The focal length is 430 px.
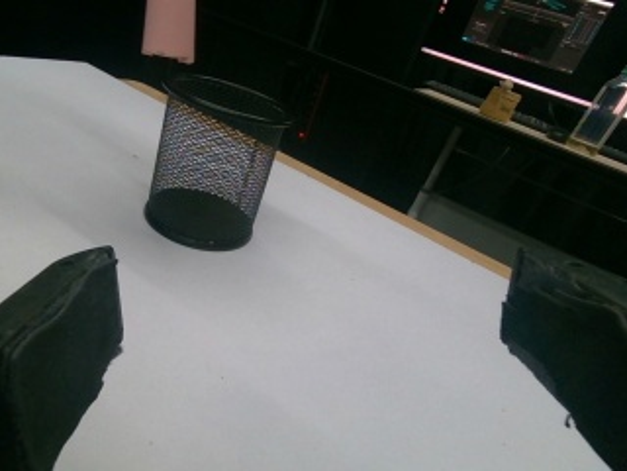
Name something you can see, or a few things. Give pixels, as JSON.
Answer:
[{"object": "mesh cup", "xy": [214, 177]}]

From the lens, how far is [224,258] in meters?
0.292

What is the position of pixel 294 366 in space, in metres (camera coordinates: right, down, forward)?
(-0.010, 0.070, 0.227)

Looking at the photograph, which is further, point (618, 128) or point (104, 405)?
point (618, 128)

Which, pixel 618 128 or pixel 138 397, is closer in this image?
pixel 138 397

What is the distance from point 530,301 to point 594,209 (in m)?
1.767

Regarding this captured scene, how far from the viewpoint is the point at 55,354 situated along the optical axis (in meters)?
0.061

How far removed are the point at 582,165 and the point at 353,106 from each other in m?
1.028

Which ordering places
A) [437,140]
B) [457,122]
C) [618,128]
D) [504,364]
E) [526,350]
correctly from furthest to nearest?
1. [437,140]
2. [618,128]
3. [457,122]
4. [504,364]
5. [526,350]

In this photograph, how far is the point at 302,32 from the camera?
1.855 meters

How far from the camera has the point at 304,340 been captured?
24.8 centimetres

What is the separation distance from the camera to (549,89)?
4.888 feet

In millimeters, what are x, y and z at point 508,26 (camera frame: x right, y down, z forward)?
(643, -694, 1472)

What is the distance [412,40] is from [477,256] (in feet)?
4.027

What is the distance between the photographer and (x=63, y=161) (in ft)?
1.072

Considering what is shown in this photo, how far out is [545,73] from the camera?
1.480 m

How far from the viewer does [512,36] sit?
1.477m

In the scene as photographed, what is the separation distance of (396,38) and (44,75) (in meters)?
1.331
